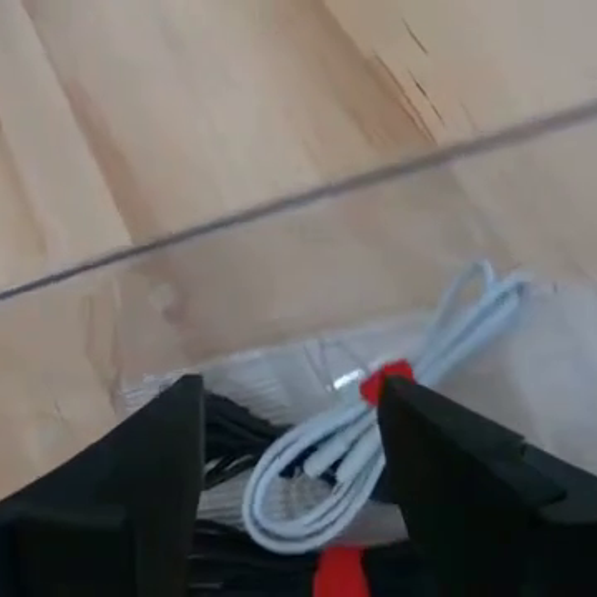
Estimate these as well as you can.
Distance of the red strap near (339,574) from the gripper fingertips? Report lengths in millimeters. Format: JSON
Answer: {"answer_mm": 103}
